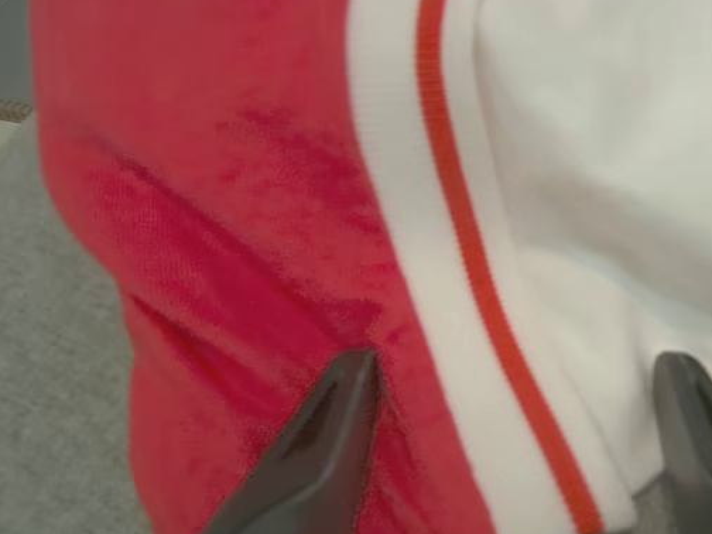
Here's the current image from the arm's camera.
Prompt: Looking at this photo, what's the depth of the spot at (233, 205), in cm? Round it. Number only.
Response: 10

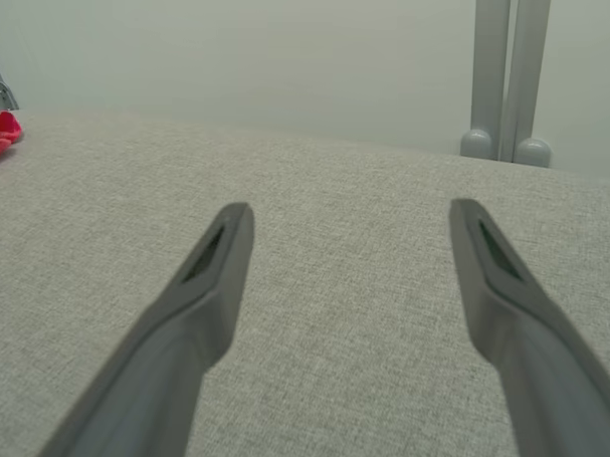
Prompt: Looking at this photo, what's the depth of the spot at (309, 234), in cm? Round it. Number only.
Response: 27

